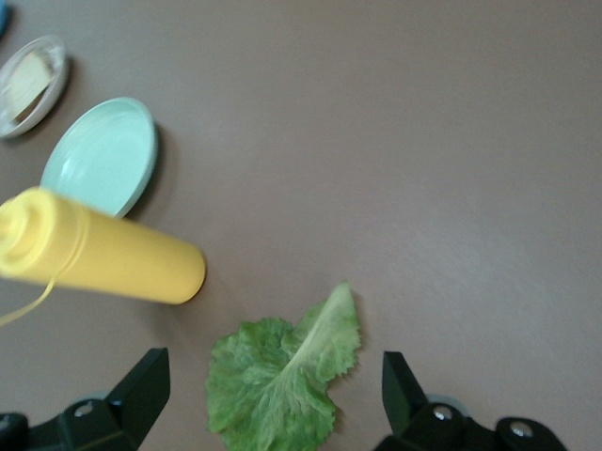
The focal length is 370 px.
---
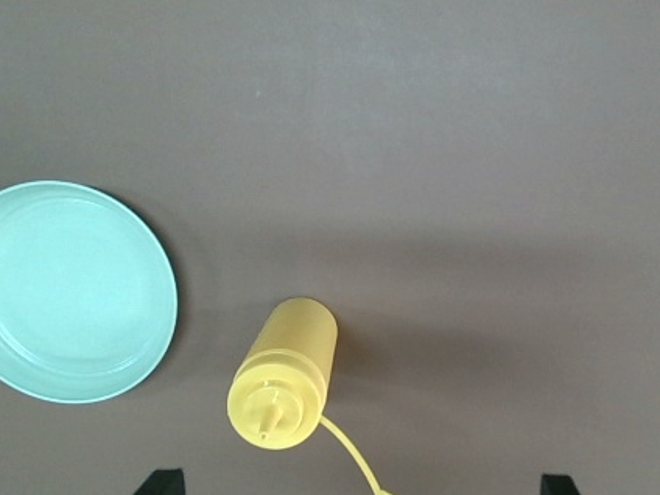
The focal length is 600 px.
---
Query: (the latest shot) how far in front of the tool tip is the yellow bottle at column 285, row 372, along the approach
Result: 217mm
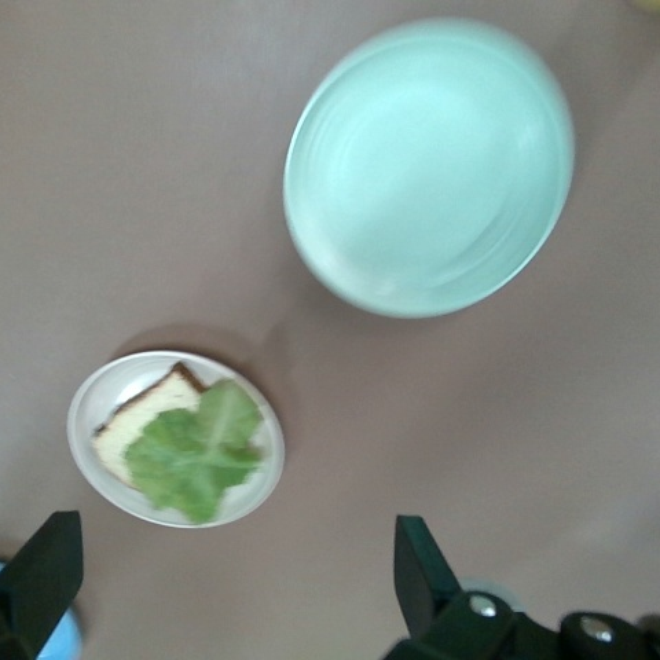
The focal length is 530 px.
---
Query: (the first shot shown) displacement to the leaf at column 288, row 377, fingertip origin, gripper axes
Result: Right: 0mm, down: 73mm, forward: 116mm
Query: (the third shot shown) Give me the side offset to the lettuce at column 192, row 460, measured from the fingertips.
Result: Left: 67mm
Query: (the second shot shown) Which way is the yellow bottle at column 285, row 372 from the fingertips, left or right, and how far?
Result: Left: 65mm
